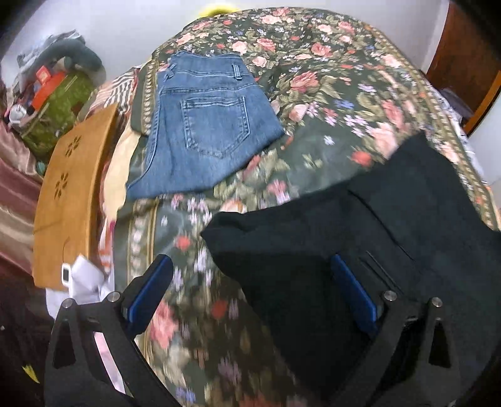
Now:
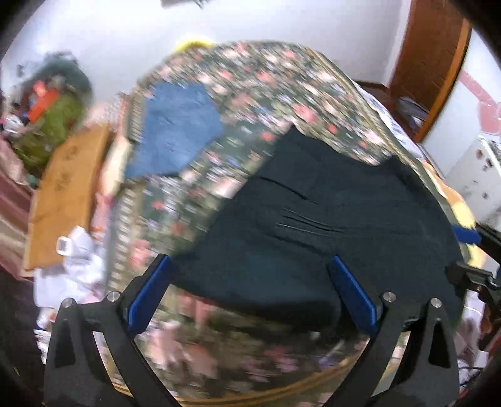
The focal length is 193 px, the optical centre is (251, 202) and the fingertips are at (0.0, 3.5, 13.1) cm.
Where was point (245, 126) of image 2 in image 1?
[327, 135]
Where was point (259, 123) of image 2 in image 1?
[347, 130]
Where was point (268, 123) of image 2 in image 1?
[361, 130]
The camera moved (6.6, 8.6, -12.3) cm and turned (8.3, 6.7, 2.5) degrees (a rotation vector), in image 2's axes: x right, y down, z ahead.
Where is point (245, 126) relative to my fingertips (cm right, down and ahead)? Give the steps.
In image 1: (327, 135)
Lens distortion: too large to triangulate
Estimated depth ≈ 32.5 cm
Right of the camera ≈ -1.1 cm
Down from the camera ≈ -13.5 cm
Offset = (right, down, depth) − fingertips = (-1.1, -13.5, 32.5) − (0.0, 3.5, 13.1) = (-1.1, -17.0, 19.4) cm
Is that point where the fingertips would close? no
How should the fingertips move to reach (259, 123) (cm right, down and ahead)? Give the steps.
In image 1: (347, 130)
Lens distortion: too large to triangulate
Estimated depth ≈ 32.9 cm
Right of the camera ≈ 1.4 cm
Down from the camera ≈ -14.3 cm
Offset = (right, down, depth) − fingertips = (1.4, -14.3, 32.9) − (0.0, 3.5, 13.1) = (1.4, -17.8, 19.8) cm
Is that point where the fingertips would close? no
